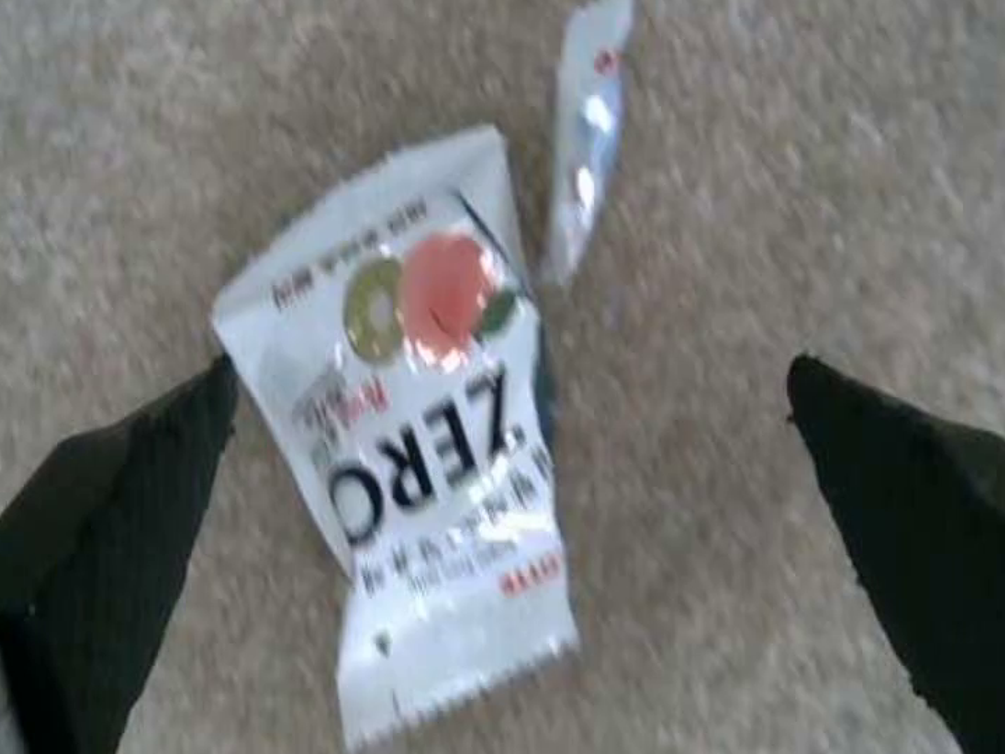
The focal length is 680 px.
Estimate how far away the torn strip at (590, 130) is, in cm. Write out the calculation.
Real size ≈ 1.4 cm
Edge pixels: (554, 127), (621, 134)
Size in pixels = √((621 - 554)² + (134 - 127)²) = 67 px
Distance = focal length · real size / size in pixels = 680 · 1.4 / 67 = 14.2 cm
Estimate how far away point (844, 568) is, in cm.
15.1
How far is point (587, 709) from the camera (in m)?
0.154
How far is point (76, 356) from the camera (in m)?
0.156
